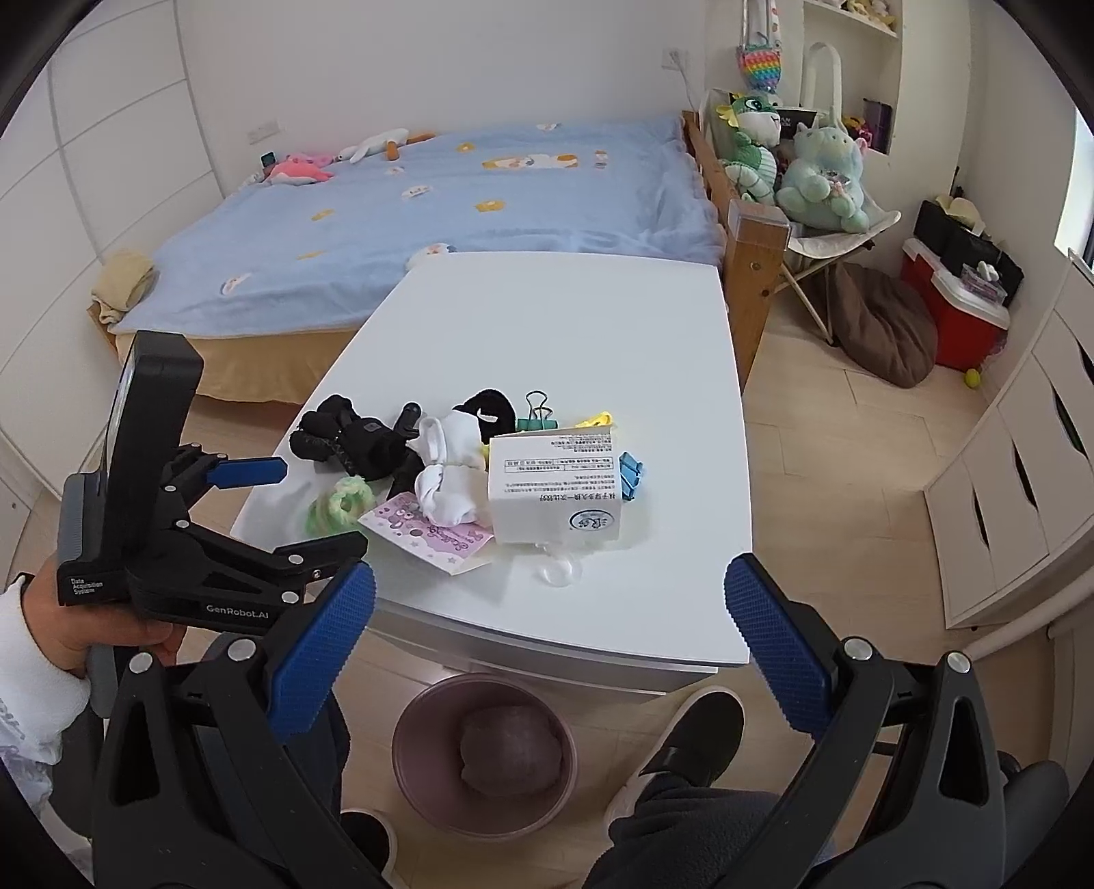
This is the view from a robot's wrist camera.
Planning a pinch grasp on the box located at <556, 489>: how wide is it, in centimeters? 6.4 cm, roughly.
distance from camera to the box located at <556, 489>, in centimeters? Roughly 20.0 cm from the viewpoint.
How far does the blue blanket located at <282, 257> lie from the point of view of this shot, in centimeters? Maybe 70.8 cm.
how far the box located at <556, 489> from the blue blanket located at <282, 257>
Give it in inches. Looks like 34.4 in.
